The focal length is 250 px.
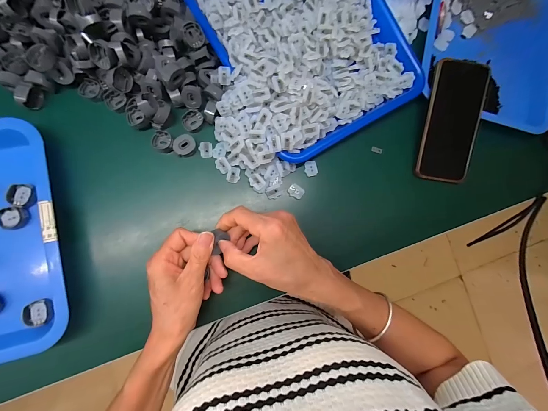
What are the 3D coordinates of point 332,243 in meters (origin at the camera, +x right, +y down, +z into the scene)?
(0.178, 0.116, 0.770)

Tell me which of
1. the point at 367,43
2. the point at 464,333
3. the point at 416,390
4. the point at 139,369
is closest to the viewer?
the point at 416,390

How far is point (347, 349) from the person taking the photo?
0.800 ft

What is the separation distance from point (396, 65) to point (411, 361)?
39.6 cm

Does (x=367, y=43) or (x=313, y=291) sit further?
(x=367, y=43)

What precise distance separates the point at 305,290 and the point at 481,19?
522 millimetres

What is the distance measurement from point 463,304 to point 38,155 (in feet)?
4.709

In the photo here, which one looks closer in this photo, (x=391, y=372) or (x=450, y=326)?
(x=391, y=372)

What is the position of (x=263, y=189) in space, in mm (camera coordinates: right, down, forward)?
(-14, -22, 344)

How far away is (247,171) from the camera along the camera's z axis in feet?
1.139

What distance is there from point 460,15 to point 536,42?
123 millimetres

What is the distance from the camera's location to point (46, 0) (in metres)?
0.300

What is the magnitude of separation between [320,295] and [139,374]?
0.645 feet

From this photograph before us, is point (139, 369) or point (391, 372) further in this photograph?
point (139, 369)

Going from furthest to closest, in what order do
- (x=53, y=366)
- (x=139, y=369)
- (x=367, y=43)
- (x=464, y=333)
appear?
(x=464, y=333), (x=367, y=43), (x=53, y=366), (x=139, y=369)

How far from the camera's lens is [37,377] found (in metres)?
0.290

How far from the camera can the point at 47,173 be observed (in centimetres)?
29.2

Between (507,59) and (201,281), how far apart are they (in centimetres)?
56.4

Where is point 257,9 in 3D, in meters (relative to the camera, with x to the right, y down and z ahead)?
(-0.022, -0.265, 0.344)

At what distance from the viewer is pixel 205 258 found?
26.9 centimetres

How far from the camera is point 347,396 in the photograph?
20.6 centimetres

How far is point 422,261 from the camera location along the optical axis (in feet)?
3.737

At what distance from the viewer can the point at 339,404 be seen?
7.99 inches
